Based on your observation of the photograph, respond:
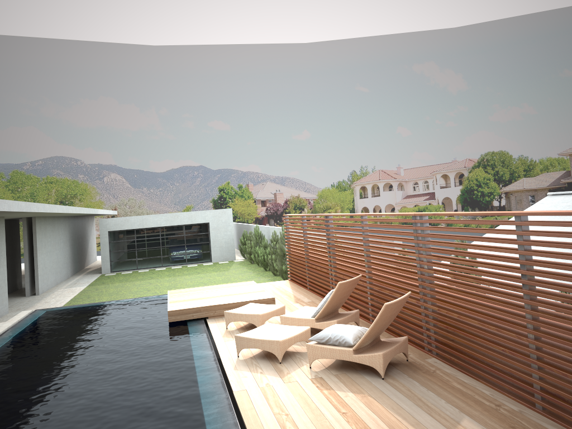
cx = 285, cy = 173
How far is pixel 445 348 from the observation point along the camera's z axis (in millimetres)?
5673

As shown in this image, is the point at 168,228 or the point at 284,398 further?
the point at 168,228

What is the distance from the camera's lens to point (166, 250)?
2586cm

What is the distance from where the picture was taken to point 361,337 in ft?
19.4

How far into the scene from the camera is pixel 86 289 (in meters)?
19.4

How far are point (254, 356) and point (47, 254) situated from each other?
657 inches

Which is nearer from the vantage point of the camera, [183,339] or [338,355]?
[338,355]

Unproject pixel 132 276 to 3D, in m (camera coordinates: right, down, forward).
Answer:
(-7.10, 4.78, 22.86)

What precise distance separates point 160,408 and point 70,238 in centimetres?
2252

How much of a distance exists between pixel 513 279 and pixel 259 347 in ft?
10.9

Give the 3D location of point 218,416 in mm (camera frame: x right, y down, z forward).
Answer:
(-650, 2349, 4765)

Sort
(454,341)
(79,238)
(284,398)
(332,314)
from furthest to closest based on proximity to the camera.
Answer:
(79,238)
(332,314)
(454,341)
(284,398)

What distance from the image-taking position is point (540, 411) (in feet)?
13.9

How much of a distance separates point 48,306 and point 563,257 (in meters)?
15.7

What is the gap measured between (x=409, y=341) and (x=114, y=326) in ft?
18.2

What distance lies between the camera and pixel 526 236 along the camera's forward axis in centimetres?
437

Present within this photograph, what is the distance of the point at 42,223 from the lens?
1995 cm

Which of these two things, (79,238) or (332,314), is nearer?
(332,314)

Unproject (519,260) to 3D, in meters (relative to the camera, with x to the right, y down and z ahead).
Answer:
(2.07, 0.78, 4.37)

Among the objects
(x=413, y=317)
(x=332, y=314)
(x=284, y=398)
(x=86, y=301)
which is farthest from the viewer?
(x=86, y=301)

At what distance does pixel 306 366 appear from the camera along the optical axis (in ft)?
19.7

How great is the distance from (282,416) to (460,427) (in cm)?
157

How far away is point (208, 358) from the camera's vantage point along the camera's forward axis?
6696 millimetres
